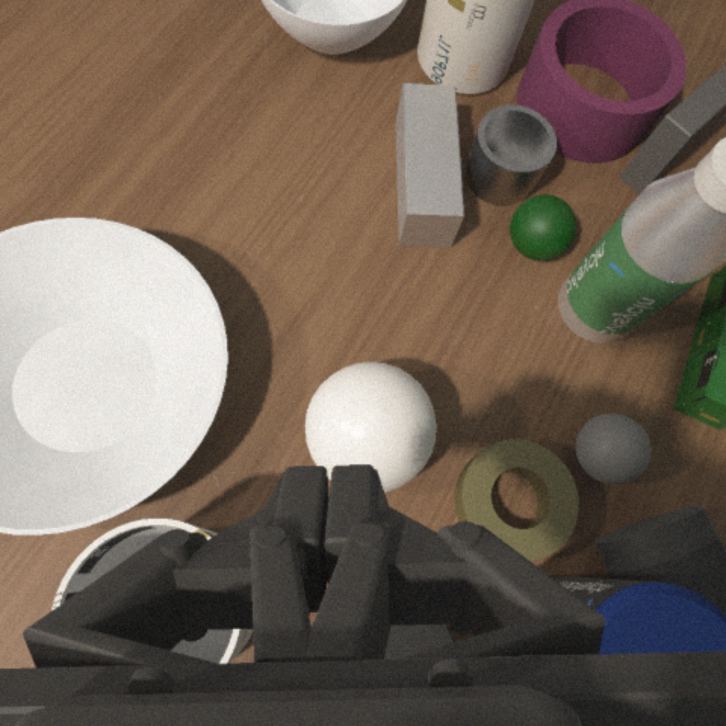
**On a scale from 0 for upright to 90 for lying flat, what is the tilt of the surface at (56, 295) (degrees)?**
roughly 50°

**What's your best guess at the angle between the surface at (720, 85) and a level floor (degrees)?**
roughly 0°

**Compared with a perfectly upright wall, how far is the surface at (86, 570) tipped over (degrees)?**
roughly 0°

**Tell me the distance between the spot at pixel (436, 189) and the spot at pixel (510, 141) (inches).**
roughly 3.3 inches

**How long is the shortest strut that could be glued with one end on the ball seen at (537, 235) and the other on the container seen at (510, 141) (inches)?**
roughly 0.4 inches

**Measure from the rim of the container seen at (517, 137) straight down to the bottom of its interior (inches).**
roughly 1.4 inches

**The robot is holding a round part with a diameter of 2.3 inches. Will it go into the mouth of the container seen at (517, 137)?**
no

